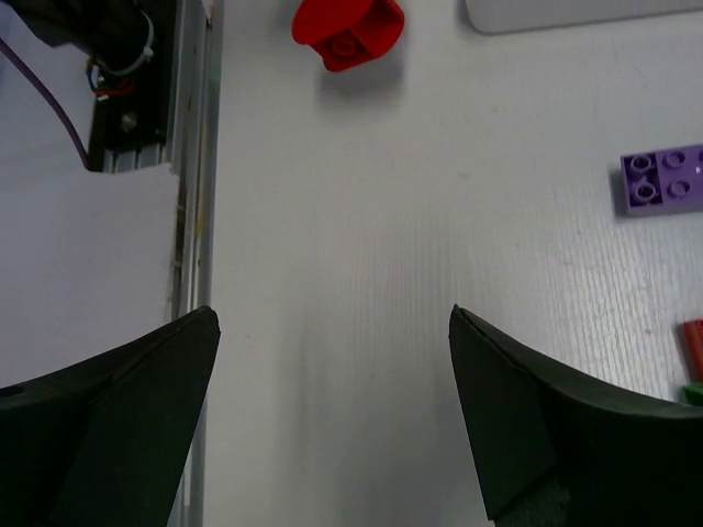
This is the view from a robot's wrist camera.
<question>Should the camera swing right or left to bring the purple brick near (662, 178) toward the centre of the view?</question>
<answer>right</answer>
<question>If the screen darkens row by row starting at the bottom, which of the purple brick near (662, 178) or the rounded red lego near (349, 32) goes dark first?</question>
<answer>the purple brick</answer>
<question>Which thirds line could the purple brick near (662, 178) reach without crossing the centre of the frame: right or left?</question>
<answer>right</answer>
